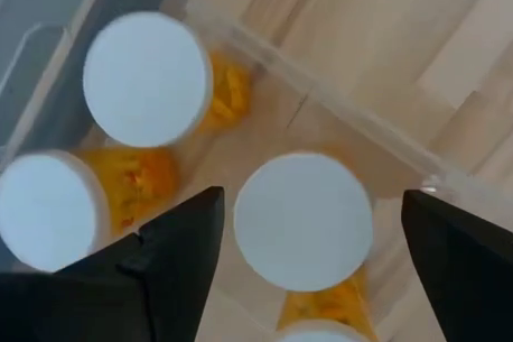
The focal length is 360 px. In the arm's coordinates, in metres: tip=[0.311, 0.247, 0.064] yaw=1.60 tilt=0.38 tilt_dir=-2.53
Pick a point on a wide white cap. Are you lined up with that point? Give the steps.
Wide white cap: at (49, 196)
Spot straight below the gripper: (320, 209)
Offset right in the picture ≈ -0.086 m
Offset up in the picture ≈ 0.003 m
Picture right, in the arm's axes = (cos(yaw), sin(yaw)) = (cos(1.60), sin(1.60)) = (-0.029, 1.000)
Picture up, in the arm's axes = (-sin(yaw), cos(yaw)) = (-1.000, -0.029)
Move = offset right * picture right + offset up * picture up = -0.086 * (-0.029, 1.000) + 0.003 * (-1.000, -0.029) = (-0.001, -0.086) m
New position = tip + move = (0.311, 0.247) + (-0.001, -0.086) = (0.310, 0.161) m
Distance to move = sqrt((-0.001)^2 + (-0.086)^2) = 0.086 m
Lined up (within 0.02 m)? 0.086 >= 0.02, so no
